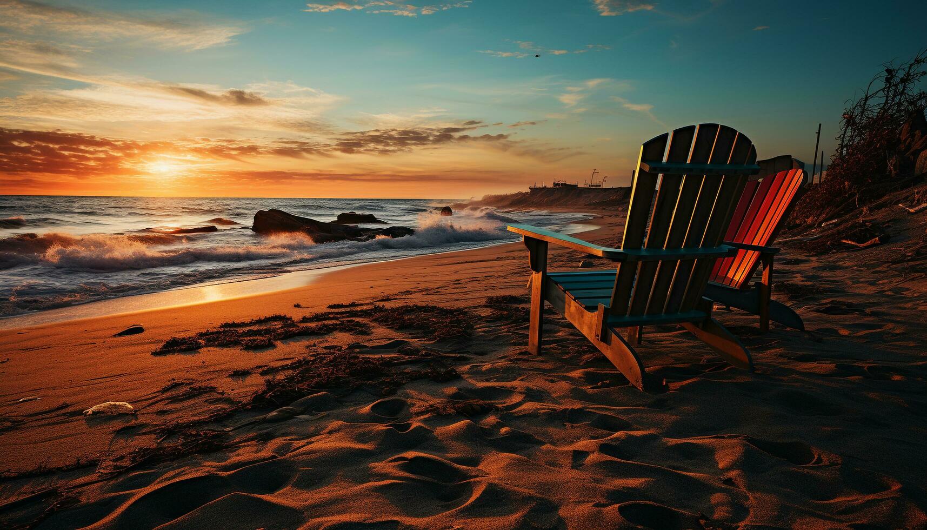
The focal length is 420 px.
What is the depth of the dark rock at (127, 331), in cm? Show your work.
Opposite edges: (113, 335), (145, 330)
True span ≈ 32.5 cm
Span in pixels = √((145 - 113)² + (335 - 330)²) = 32 px
Depth = focal length × true span / span in pixels = 420 × 32.5 / 32 = 426.6 cm
